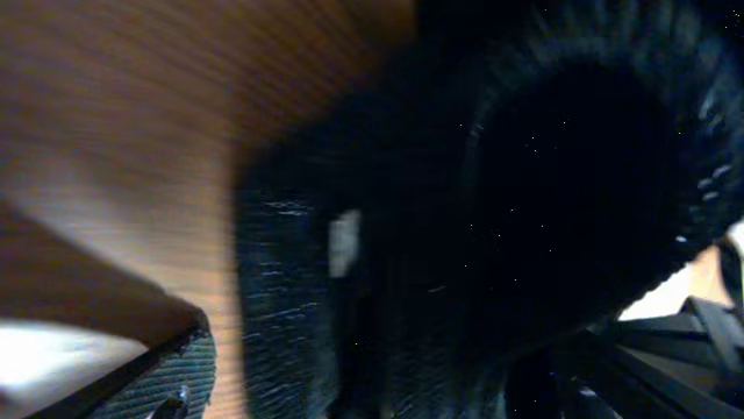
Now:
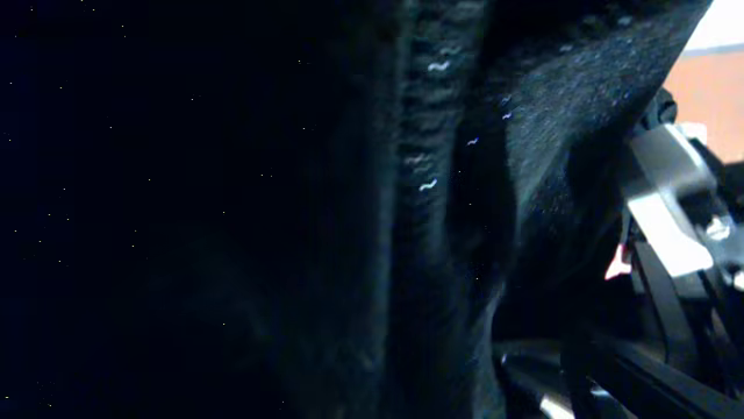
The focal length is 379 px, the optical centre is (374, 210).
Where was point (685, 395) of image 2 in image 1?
on the gripper
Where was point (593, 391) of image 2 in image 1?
on the gripper
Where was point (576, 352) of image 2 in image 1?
on the gripper
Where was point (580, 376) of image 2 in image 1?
on the gripper
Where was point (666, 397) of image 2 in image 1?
on the gripper
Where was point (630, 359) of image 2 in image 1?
on the gripper
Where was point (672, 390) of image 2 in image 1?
on the gripper
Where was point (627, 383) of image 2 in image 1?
on the gripper
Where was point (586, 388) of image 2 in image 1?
on the gripper
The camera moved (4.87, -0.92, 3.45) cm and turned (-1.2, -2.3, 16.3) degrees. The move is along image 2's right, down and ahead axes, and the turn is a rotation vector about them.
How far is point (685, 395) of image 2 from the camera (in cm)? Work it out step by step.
In image 1: it moves with the camera, so can't triangulate
Estimated depth ≈ 6.1 cm
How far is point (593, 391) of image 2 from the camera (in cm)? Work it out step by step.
In image 1: it moves with the camera, so can't triangulate
Estimated depth ≈ 8.4 cm
